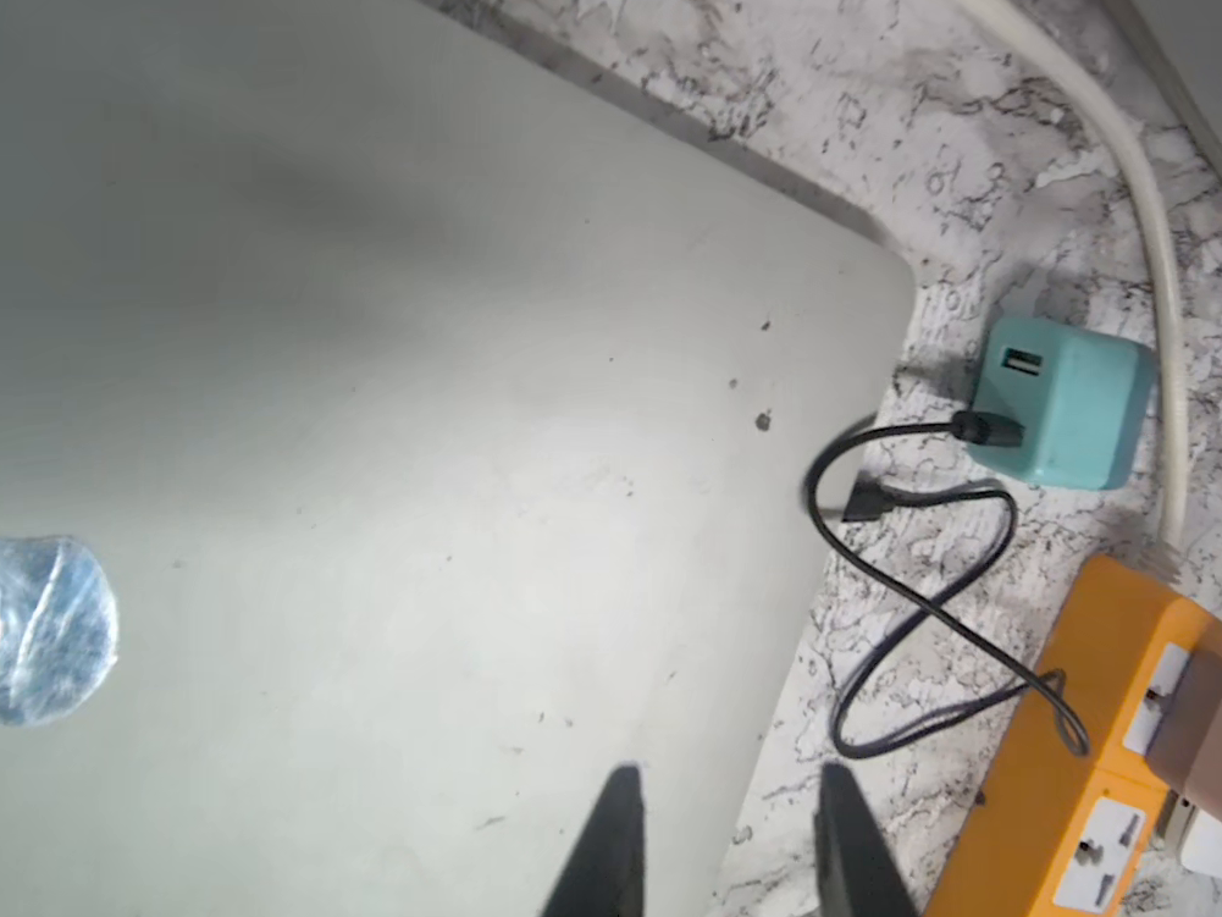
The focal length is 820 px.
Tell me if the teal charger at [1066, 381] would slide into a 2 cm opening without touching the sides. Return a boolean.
false
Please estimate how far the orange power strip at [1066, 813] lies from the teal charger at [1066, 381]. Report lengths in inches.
5.0 in
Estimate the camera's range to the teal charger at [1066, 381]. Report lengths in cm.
20.5 cm
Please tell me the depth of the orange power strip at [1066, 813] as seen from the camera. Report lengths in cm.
24.3 cm
